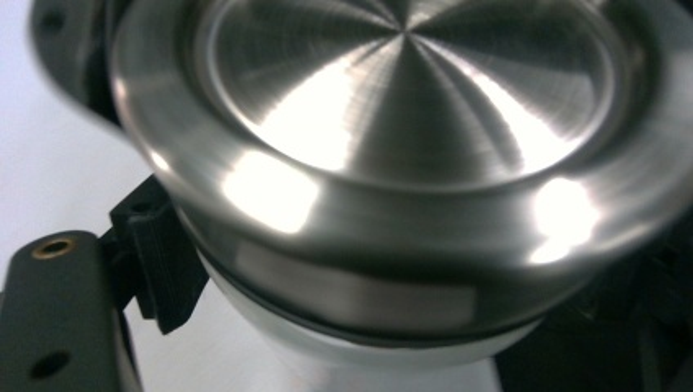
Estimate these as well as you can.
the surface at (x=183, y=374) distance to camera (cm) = 18.4
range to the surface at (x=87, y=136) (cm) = 27.6
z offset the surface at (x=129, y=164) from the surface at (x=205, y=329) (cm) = 6.5
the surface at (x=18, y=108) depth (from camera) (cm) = 28.7
